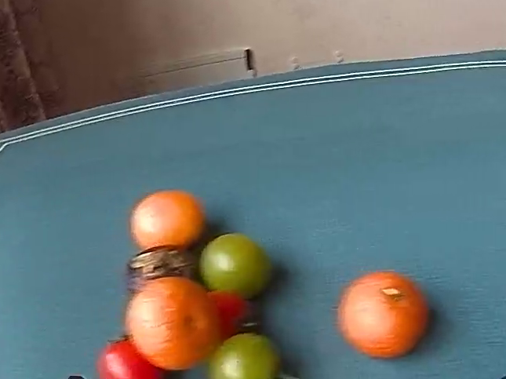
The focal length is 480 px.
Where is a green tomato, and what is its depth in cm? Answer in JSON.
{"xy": [244, 368], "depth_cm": 19.5}
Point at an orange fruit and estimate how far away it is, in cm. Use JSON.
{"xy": [383, 315], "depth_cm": 20.3}
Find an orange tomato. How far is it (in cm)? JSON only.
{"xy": [165, 219], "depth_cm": 26.4}
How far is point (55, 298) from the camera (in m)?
0.26
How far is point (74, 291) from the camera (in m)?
0.26
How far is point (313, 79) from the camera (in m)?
0.47
